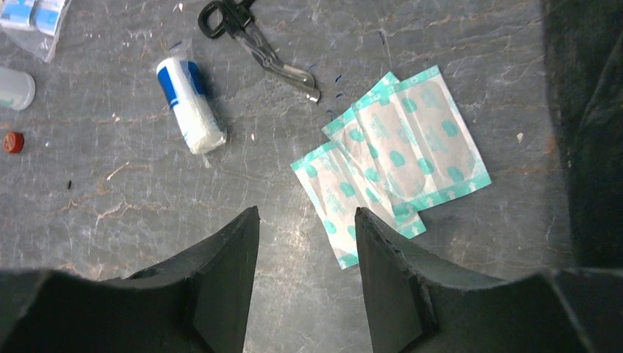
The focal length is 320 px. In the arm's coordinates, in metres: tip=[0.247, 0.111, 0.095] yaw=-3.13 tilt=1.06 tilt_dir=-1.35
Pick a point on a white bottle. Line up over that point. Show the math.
White bottle: pixel (16, 80)
Spot straight below the gripper: (348, 215)
Offset right in the image ≈ -0.376 m
Offset up in the image ≈ 0.155 m
Image right, in the arm's axes = (cos(yaw), sin(yaw)) = (cos(-3.13), sin(-3.13)) = (-1.000, -0.012)
Image up, in the arm's axes = (-sin(yaw), cos(yaw)) = (0.012, -1.000)
Move = offset right × image right + offset up × image up = -0.376 × (-1.000, -0.012) + 0.155 × (0.012, -1.000) = (0.378, -0.150) m
Goal = tip + move = (0.247, 0.111) + (0.378, -0.150) = (0.625, -0.039) m
Distance to move = √(0.378² + (-0.150)²) = 0.407 m
Lined up to begin with (within 0.02 m)? 0.407 ≥ 0.02, so no
